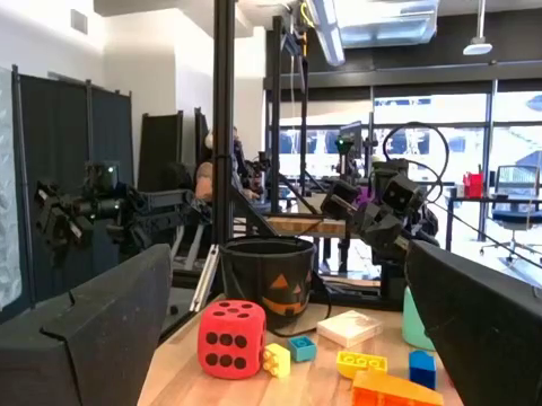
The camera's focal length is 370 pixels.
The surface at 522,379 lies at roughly 0.2 feet from the camera.
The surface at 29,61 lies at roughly 10.2 feet from the camera.
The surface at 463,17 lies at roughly 12.9 feet from the camera.
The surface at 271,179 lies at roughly 7.0 feet from the camera.
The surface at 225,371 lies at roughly 1.6 feet from the camera.
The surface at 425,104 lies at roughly 13.8 feet from the camera.
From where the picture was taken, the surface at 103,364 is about 0.2 feet away.
